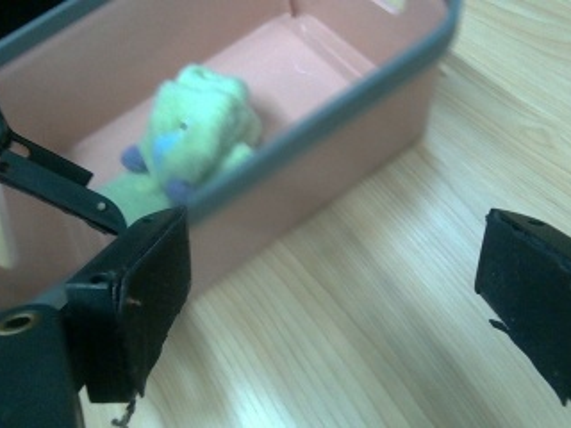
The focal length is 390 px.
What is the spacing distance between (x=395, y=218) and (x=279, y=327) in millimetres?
92

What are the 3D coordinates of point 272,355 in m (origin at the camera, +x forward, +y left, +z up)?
(0.209, 0.007, -0.077)

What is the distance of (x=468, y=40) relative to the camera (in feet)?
0.90

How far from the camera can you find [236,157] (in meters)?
0.22

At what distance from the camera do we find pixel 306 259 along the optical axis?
0.753 feet

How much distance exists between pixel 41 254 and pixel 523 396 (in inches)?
10.64

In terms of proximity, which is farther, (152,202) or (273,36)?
(273,36)

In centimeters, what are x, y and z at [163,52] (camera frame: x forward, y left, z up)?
(30.0, 9.4, 12.4)

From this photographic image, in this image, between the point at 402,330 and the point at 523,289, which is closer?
the point at 523,289

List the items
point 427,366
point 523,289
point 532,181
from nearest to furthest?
point 523,289
point 427,366
point 532,181

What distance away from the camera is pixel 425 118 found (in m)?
0.23

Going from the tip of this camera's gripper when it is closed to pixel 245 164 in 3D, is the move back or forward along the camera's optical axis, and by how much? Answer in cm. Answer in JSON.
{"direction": "forward", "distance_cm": 4.8}

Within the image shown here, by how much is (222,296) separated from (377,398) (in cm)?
10.2

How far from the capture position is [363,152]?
21.4 cm

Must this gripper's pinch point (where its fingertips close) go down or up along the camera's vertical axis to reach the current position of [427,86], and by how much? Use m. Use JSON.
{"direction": "up", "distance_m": 0.073}

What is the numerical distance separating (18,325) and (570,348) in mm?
95

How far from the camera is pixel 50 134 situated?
29.7 centimetres

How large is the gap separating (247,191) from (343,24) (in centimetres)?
18.2

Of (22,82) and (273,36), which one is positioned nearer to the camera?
(22,82)

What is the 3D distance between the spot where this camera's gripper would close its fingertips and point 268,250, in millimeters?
128

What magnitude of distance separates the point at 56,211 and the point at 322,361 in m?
0.21

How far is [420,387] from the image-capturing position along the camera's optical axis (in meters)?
0.18

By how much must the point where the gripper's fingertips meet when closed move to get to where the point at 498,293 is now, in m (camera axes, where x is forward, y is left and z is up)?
(-0.023, -0.038, -0.012)

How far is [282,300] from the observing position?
0.727 ft

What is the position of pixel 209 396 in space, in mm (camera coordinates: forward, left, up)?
(208, 40, -98)

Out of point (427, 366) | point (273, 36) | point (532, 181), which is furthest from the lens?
point (273, 36)

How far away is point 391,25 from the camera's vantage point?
23.5cm
